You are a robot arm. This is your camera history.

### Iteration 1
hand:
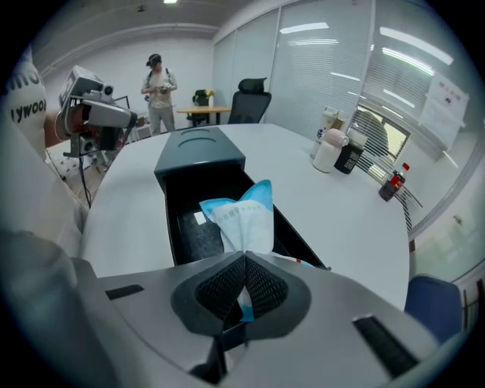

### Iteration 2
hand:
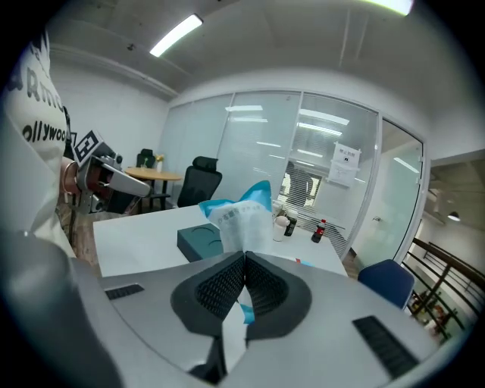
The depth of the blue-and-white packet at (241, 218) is 11.6 cm.
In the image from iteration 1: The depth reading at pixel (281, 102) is 111.3 cm.
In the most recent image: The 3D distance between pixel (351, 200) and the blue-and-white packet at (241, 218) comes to 152.7 cm.
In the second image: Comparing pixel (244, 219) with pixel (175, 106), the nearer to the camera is pixel (244, 219).
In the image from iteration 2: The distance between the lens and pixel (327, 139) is 109.9 cm.
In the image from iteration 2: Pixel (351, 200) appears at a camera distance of 103.8 cm.
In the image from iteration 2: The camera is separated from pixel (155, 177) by 130.7 cm.
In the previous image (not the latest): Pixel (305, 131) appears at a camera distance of 104.6 cm.
